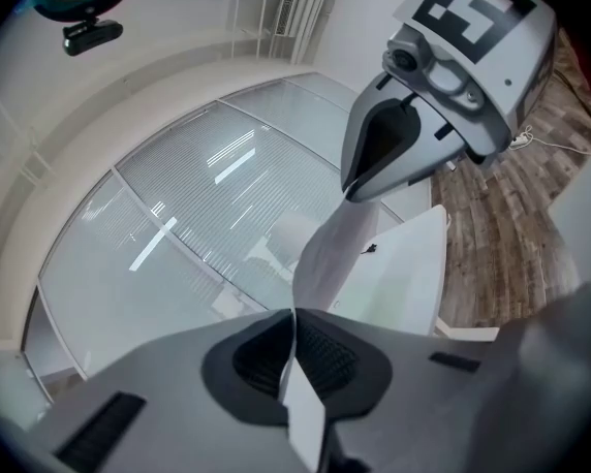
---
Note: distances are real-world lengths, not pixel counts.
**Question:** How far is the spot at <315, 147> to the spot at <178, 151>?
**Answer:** 90.1 centimetres

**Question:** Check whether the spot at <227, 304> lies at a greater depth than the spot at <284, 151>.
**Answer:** no

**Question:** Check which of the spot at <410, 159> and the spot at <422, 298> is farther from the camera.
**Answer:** the spot at <422, 298>

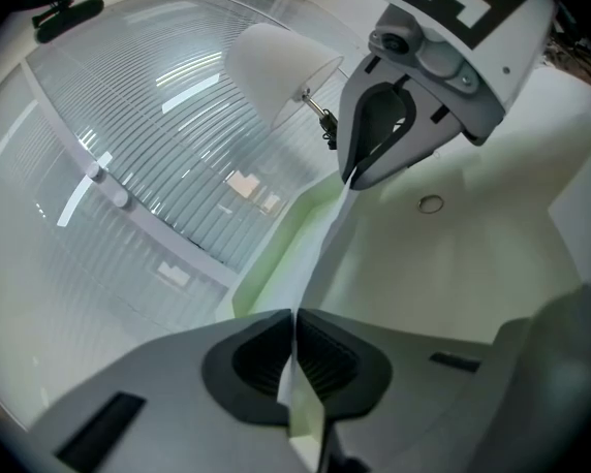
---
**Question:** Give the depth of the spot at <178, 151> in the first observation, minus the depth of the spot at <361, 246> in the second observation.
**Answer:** 57.3 centimetres

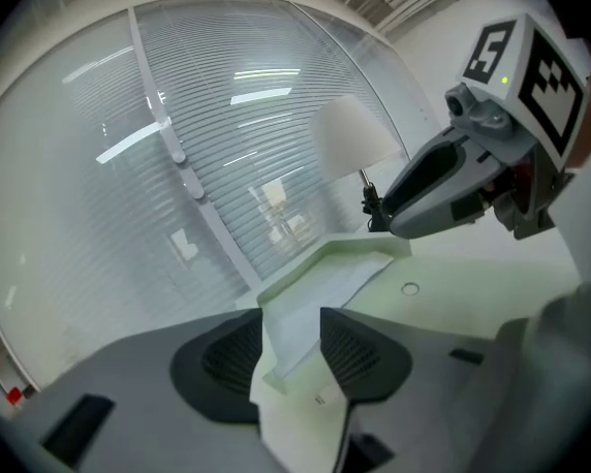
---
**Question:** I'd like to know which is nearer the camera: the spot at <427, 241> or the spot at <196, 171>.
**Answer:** the spot at <427, 241>

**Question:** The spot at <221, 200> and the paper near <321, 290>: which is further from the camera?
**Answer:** the spot at <221, 200>

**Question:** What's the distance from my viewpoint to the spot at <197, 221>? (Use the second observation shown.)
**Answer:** 27.2 centimetres

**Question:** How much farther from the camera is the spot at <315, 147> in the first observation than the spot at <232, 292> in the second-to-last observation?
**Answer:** 77.6 centimetres

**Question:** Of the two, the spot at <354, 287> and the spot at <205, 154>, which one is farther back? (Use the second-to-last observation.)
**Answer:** the spot at <205, 154>

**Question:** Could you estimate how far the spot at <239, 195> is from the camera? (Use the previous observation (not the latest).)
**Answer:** 31.5 centimetres

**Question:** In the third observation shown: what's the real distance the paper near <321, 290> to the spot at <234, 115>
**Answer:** 48.0 centimetres

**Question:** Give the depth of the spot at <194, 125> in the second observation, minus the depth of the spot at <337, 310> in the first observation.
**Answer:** -16.3 centimetres

